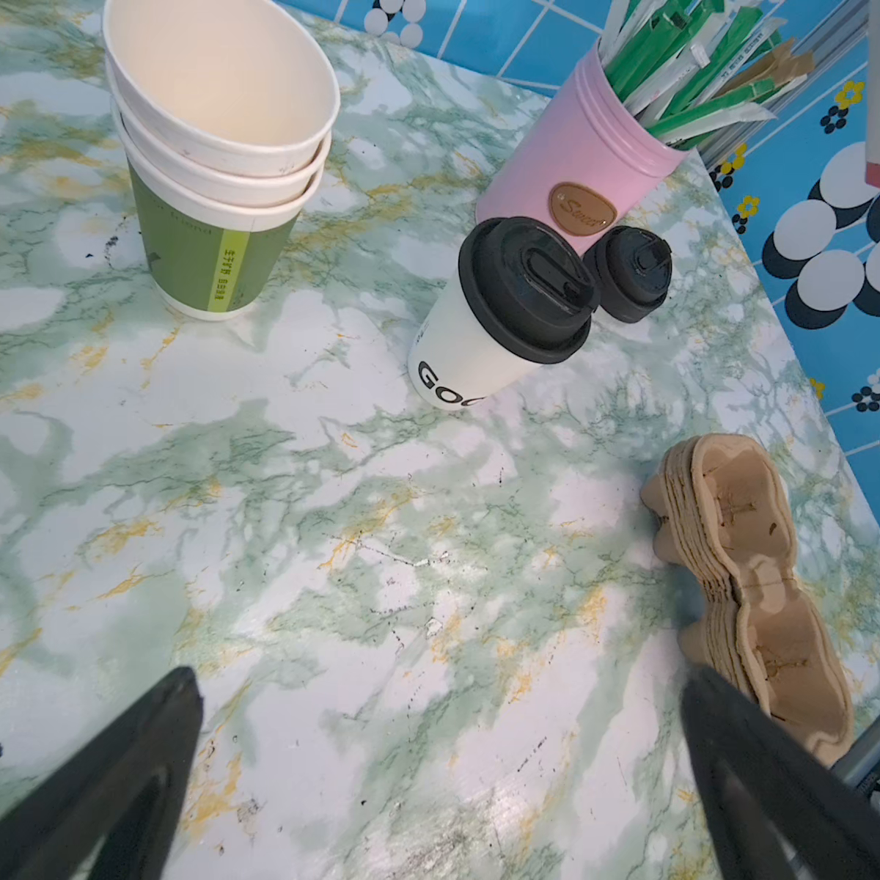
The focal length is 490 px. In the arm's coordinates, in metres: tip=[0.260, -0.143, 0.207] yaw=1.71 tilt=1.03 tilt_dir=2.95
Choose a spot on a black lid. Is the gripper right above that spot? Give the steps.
Black lid: pixel (528, 285)
Where the gripper would land: (246, 689)
Error right in the picture ~ 0.095 m
Error up in the picture ~ 0.183 m
Picture right, in the arm's axes = (cos(yaw), sin(yaw)) = (cos(1.71), sin(1.71)) = (-0.139, 0.990)
Picture up, in the arm's axes = (-sin(yaw), cos(yaw)) = (-0.990, -0.139)
Move = error right * picture right + error up * picture up = 0.095 * (-0.139, 0.990) + 0.183 * (-0.990, -0.139) = (-0.194, 0.069) m
Target = tip + move = (0.260, -0.143) + (-0.194, 0.069) = (0.066, -0.074) m
Length of the move = sqrt((-0.194)**2 + 0.069**2) = 0.206 m
Lined up (within 0.02 m)? 0.206 >= 0.02, so no
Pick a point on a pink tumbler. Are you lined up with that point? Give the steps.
Pink tumbler: pixel (587, 163)
Where the gripper would land: (246, 689)
Error right in the picture ~ 0.163 m
Error up in the picture ~ 0.316 m
Picture right, in the arm's axes = (cos(yaw), sin(yaw)) = (cos(1.71), sin(1.71)) = (-0.139, 0.990)
Picture up, in the arm's axes = (-sin(yaw), cos(yaw)) = (-0.990, -0.139)
Move = error right * picture right + error up * picture up = 0.163 * (-0.139, 0.990) + 0.316 * (-0.990, -0.139) = (-0.335, 0.117) m
Target = tip + move = (0.260, -0.143) + (-0.335, 0.117) = (-0.075, -0.026) m
Length of the move = sqrt((-0.335)**2 + 0.117**2) = 0.355 m
Lined up (within 0.02 m)? 0.355 >= 0.02, so no
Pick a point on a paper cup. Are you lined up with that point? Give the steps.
Paper cup: pixel (220, 75)
Where the gripper would land: (246, 689)
Error right in the picture ~ -0.073 m
Error up in the picture ~ 0.247 m
Picture right, in the arm's axes = (cos(yaw), sin(yaw)) = (cos(1.71), sin(1.71)) = (-0.139, 0.990)
Picture up, in the arm's axes = (-sin(yaw), cos(yaw)) = (-0.990, -0.139)
Move = error right * picture right + error up * picture up = -0.073 * (-0.139, 0.990) + 0.247 * (-0.990, -0.139) = (-0.234, -0.107) m
Target = tip + move = (0.260, -0.143) + (-0.234, -0.107) = (0.026, -0.250) m
Length of the move = sqrt((-0.234)**2 + (-0.107)**2) = 0.257 m
Lined up (within 0.02 m)? 0.257 >= 0.02, so no
